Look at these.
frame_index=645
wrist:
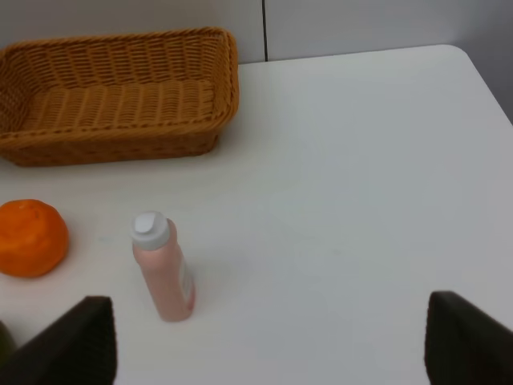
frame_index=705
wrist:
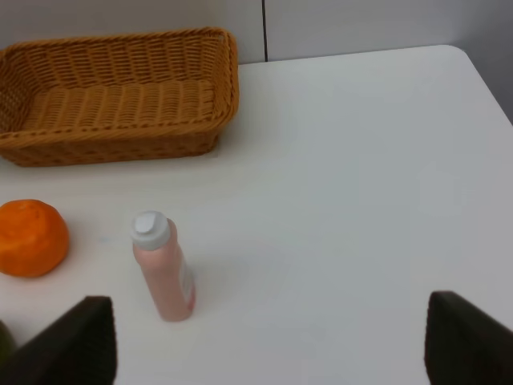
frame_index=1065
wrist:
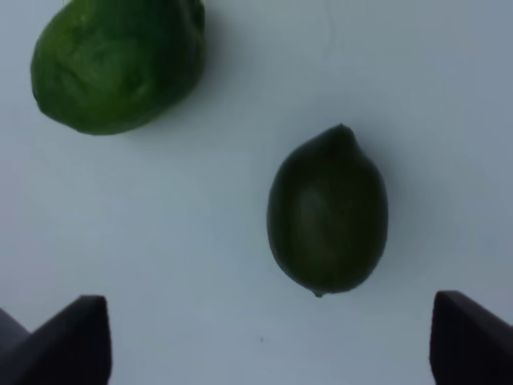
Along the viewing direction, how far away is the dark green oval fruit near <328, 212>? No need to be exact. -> about 21 centimetres
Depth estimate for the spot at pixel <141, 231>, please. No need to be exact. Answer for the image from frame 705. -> about 34 centimetres
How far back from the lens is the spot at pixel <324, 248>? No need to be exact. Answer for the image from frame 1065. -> about 22 centimetres
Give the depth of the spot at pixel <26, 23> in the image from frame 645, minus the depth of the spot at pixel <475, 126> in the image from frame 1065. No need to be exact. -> 36 centimetres
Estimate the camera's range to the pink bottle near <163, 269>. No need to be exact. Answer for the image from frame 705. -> about 36 centimetres
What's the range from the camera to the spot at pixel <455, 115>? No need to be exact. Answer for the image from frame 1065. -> about 26 centimetres
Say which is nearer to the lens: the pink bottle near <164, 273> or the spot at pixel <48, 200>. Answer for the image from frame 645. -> the pink bottle near <164, 273>
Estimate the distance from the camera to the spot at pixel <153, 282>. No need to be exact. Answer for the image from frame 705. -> about 37 centimetres
